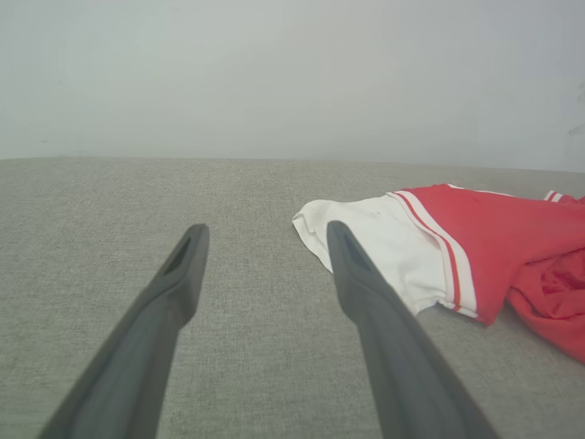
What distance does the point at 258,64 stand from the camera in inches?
19.51

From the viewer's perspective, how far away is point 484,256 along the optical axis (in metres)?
0.212

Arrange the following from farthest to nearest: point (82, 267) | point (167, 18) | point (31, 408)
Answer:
1. point (167, 18)
2. point (82, 267)
3. point (31, 408)

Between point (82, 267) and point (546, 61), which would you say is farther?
point (546, 61)

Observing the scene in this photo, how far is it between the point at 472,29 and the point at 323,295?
1.877 feet

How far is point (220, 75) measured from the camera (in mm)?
498

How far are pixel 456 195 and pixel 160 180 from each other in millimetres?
309

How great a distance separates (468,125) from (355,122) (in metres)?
0.246

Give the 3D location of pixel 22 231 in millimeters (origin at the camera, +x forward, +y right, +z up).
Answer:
(230, -221, -11)

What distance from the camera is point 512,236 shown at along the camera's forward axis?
227mm

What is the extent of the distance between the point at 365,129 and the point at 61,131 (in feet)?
1.875

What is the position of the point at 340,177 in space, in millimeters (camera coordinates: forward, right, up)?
(365, 59, 52)

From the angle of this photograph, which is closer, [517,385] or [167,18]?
[517,385]

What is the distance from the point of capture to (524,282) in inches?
7.87

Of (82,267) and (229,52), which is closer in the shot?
(82,267)

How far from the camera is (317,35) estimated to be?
482mm

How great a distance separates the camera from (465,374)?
0.583 ft

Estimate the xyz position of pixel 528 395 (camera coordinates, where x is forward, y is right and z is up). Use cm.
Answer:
(17.2, 13.6, -10.2)

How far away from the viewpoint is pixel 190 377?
0.158 meters

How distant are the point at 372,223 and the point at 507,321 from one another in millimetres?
122

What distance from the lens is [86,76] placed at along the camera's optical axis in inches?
18.39

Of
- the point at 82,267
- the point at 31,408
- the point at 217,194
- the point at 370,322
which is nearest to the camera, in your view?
the point at 370,322

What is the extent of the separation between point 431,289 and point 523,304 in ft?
0.184
